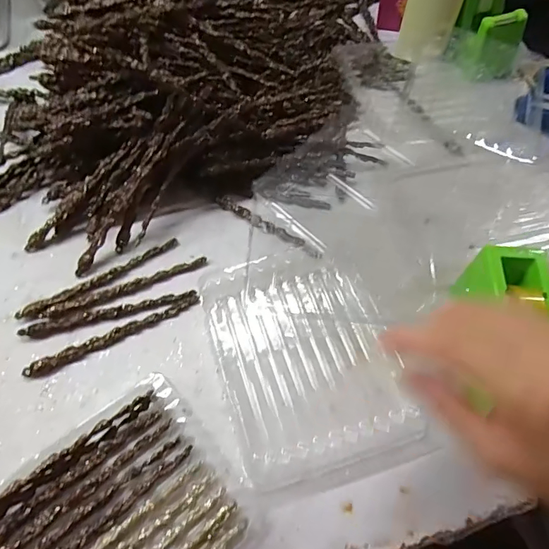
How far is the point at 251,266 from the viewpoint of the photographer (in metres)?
0.394

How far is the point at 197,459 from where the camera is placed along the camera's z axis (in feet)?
1.107

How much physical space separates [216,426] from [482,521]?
20.6 centimetres

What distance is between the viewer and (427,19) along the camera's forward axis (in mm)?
523

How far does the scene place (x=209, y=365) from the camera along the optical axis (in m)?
0.381

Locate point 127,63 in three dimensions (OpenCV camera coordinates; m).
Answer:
(-0.127, -0.183, 0.385)

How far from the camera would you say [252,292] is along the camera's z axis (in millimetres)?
397

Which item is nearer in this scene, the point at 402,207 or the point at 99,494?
the point at 99,494

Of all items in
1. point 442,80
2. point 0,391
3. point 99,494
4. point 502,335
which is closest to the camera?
point 502,335

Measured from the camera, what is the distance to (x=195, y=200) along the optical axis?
1.558 feet

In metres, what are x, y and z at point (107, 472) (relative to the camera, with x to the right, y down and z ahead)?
(-0.124, 0.147, 0.332)

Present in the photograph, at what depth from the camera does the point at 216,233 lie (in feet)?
1.472

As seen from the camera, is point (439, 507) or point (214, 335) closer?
point (439, 507)

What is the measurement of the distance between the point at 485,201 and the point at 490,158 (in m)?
0.058

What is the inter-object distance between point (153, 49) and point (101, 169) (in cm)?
11.9

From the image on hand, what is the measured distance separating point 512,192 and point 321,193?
0.652 ft

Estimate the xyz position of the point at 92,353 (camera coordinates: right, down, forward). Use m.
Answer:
(-0.156, 0.067, 0.382)

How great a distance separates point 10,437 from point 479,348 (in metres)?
0.353

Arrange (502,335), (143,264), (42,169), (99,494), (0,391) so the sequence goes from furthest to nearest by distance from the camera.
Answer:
(42,169) > (143,264) > (0,391) > (99,494) > (502,335)

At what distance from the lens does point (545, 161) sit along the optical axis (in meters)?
0.484

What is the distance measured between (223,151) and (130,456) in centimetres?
29.0

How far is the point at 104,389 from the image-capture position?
0.372 meters
